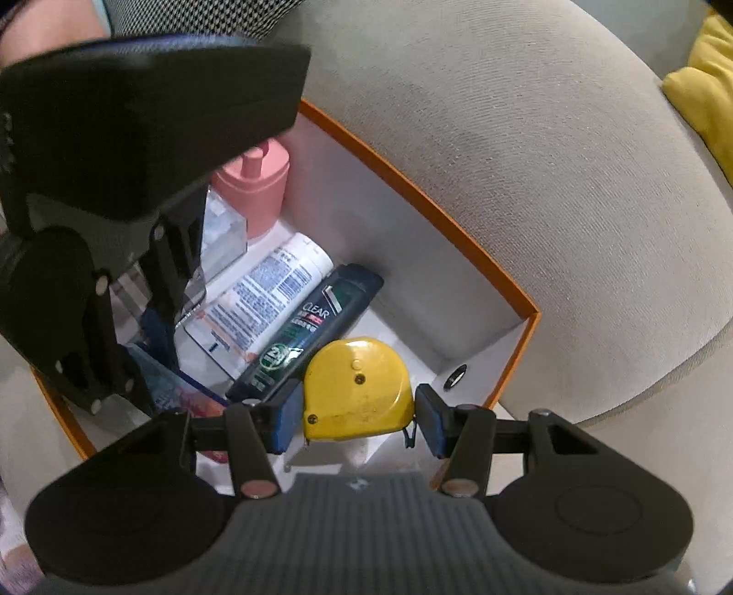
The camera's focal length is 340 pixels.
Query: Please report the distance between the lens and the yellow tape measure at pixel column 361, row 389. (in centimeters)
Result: Approx. 13.0 centimeters
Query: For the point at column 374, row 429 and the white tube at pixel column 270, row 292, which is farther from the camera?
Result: The white tube at pixel column 270, row 292
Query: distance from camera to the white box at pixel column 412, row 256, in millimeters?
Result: Approx. 207 millimeters
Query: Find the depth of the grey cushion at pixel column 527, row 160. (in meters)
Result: Approx. 0.209 meters
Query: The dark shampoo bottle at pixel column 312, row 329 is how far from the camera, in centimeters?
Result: Approx. 22.3 centimeters
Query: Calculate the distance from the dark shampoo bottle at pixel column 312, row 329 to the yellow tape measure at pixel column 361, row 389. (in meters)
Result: Approx. 0.100 meters
